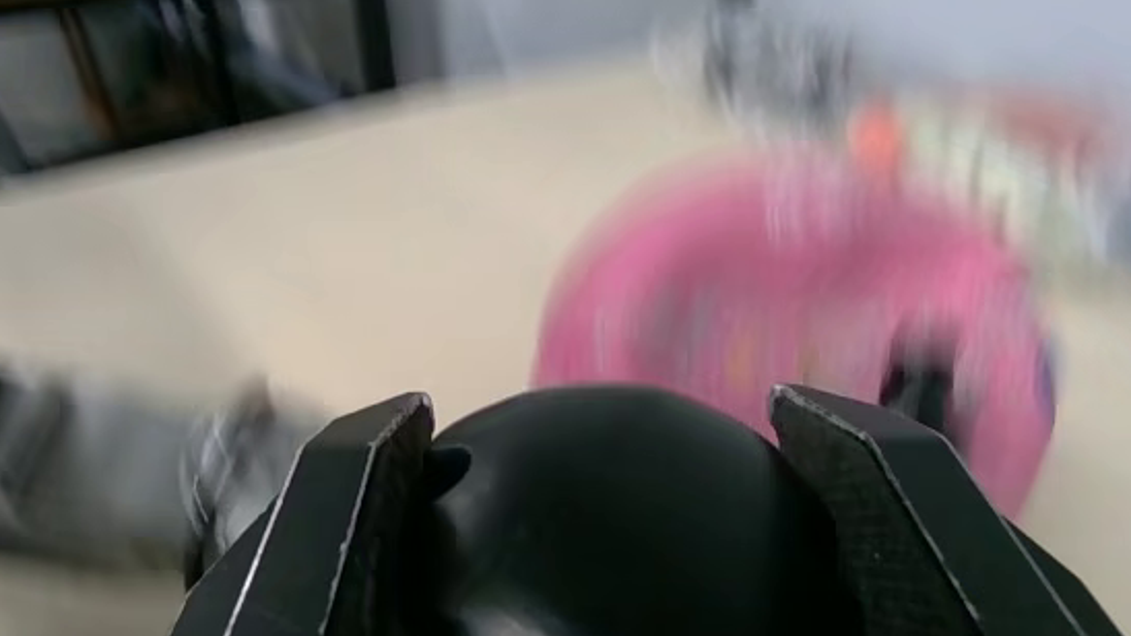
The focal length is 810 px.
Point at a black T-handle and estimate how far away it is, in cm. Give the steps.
Pixel: (614, 579)
Edges: (421, 551), (855, 621)
Apparent size = sqrt((855 - 421)^2 + (621 - 551)^2) = 440 px
Physical size: about 4.2 cm
Depth = focal length * physical size / apparent size = 810 * 4.2 / 440 = 7.7 cm
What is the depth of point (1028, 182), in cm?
50.8
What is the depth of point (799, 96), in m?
0.68
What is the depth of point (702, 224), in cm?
25.5
